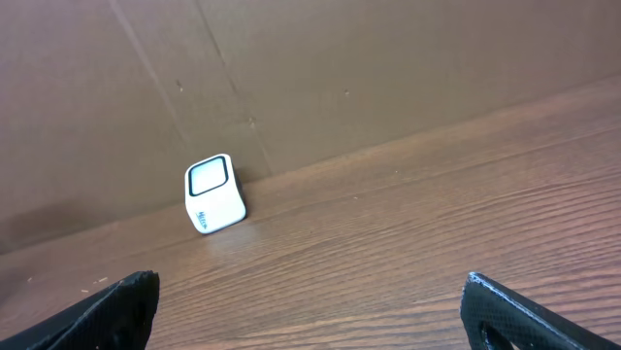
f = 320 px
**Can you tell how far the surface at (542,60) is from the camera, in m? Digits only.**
0.538

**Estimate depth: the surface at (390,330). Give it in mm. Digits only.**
276

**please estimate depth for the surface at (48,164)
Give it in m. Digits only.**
0.701

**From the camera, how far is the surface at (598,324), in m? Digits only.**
0.227

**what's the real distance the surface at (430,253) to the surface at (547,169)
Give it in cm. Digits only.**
20.0

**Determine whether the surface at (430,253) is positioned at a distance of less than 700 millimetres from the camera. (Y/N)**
Y

